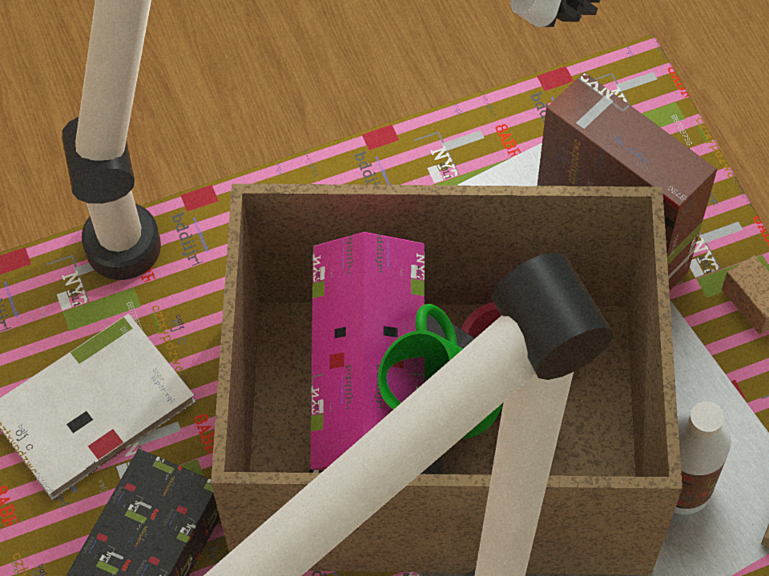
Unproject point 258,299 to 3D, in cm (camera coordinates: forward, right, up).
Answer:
(183.1, -13.0, -1.2)

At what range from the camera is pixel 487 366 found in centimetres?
107.5

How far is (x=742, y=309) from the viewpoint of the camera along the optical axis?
1.83m

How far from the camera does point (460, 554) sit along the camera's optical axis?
1.66 m

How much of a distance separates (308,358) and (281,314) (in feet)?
0.19

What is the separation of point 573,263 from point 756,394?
0.23 meters

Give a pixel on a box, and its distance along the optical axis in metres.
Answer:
[750, 292], 1.803 metres

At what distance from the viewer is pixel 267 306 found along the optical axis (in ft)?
6.05

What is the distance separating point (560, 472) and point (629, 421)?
9.0 cm

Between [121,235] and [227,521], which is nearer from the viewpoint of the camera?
[227,521]

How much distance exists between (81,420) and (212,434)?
13.1 centimetres

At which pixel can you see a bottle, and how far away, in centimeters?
[701,454], 162.1 centimeters

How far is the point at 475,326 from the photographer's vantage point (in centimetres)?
179.4

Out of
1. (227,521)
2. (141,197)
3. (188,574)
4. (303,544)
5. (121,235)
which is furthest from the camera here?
(141,197)

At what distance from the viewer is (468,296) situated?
5.992ft

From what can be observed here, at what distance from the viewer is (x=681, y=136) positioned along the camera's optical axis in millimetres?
1941

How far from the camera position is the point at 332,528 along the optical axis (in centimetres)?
110.3

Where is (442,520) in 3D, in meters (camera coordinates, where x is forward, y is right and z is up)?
(1.586, 0.052, -0.207)

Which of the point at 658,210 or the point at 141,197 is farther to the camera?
the point at 141,197
